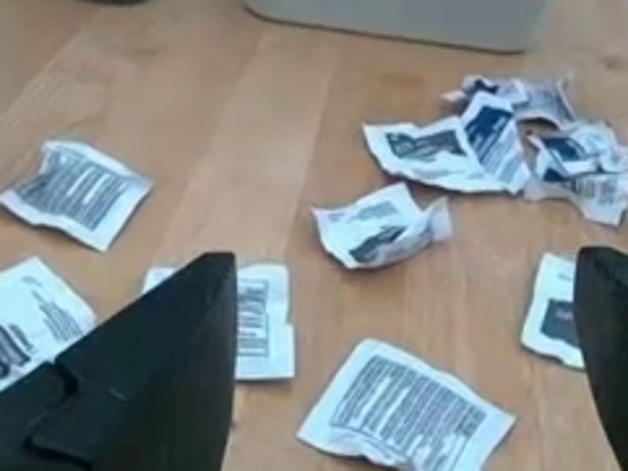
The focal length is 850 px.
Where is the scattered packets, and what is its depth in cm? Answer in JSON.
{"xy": [392, 409], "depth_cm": 26.2}
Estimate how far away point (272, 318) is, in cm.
28.9
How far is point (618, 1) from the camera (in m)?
0.61
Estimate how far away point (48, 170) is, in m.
0.34
